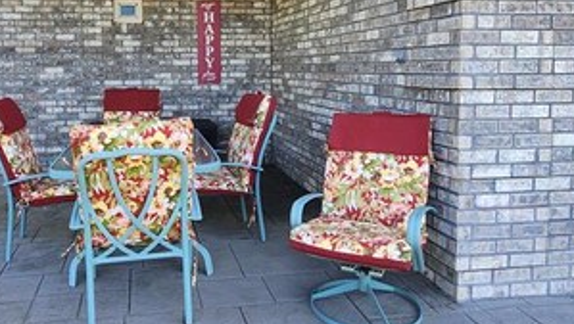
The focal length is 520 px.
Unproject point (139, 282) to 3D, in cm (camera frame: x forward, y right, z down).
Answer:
(298, -86, 68)

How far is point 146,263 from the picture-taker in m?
3.27

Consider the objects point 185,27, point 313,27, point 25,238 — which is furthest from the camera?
point 185,27

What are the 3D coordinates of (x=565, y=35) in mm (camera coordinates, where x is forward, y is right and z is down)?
(2887, 1406, -674)

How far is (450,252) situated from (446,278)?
0.52 ft

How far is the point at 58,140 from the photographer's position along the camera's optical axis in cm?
569

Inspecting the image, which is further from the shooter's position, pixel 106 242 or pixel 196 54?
pixel 196 54

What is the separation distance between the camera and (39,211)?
4284 millimetres

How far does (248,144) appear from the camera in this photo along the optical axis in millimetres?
3867

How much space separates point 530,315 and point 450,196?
0.65 m

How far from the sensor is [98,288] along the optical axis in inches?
113

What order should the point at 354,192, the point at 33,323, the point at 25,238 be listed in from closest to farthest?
1. the point at 33,323
2. the point at 354,192
3. the point at 25,238

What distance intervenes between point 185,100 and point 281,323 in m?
3.92

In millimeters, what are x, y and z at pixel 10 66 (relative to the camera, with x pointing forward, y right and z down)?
(5415, -3156, -1079)

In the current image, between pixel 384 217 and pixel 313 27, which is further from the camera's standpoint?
pixel 313 27

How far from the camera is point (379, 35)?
11.6ft

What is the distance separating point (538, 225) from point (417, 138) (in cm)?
79

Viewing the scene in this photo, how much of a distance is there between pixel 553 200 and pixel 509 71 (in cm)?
73

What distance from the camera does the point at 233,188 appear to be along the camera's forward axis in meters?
3.70

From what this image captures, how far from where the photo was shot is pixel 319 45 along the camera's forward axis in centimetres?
465

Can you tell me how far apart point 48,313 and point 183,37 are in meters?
4.03

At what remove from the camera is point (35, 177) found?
3163 millimetres
